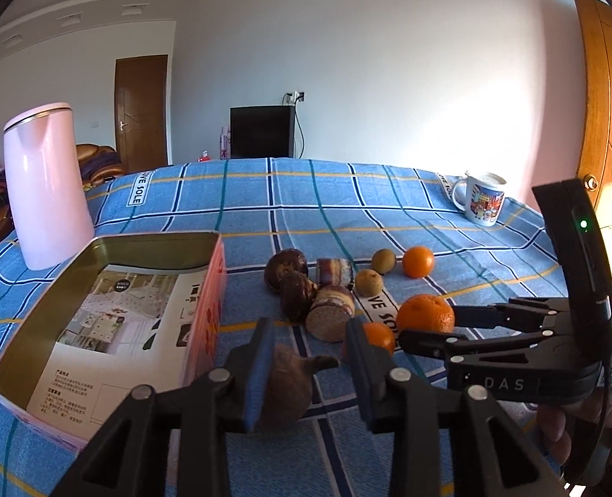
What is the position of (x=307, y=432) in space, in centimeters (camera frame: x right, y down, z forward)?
(0.0, 10.2, 12.0)

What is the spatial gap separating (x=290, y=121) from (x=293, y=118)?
3.1 centimetres

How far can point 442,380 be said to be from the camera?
0.150m

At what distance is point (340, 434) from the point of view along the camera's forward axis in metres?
0.119

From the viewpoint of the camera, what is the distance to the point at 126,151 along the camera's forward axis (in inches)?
125.74

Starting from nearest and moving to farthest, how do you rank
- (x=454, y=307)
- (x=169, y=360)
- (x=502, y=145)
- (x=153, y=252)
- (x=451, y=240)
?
(x=169, y=360) < (x=454, y=307) < (x=153, y=252) < (x=451, y=240) < (x=502, y=145)

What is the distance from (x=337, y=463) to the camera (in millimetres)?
103

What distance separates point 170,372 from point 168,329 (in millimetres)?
41

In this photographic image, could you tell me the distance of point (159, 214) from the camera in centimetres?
35.9

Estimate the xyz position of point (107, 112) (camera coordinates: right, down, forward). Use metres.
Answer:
(-2.942, -2.071, 2.663)

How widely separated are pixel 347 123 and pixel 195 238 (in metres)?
1.454

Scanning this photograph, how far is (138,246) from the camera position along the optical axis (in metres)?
0.228

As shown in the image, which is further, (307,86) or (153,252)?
(307,86)

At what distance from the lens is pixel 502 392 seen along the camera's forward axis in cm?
8.2

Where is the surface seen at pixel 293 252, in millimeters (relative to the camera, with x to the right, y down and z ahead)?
(-11, 4, 235)

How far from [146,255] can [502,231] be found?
58.8 cm

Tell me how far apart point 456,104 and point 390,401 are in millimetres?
1340

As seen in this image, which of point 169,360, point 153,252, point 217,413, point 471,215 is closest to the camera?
point 217,413

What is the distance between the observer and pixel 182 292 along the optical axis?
0.217m

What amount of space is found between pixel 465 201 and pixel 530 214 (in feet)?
0.523

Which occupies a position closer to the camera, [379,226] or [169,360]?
[169,360]

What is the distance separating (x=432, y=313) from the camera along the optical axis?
0.169 metres

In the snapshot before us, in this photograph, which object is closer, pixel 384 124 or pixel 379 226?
pixel 379 226
